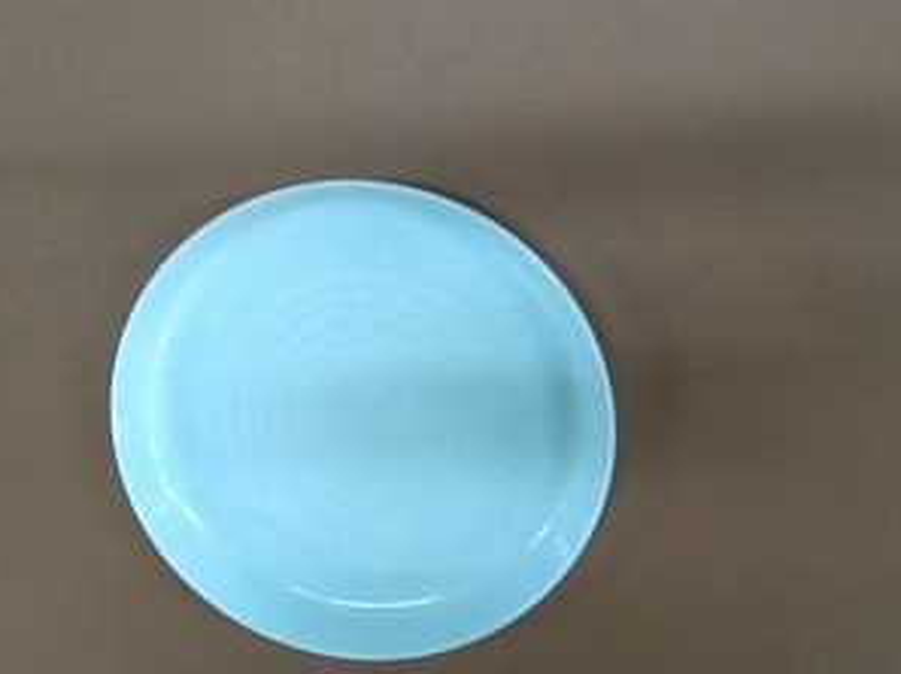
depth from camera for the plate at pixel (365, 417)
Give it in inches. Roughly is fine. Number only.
17
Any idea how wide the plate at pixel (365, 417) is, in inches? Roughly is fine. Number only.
7
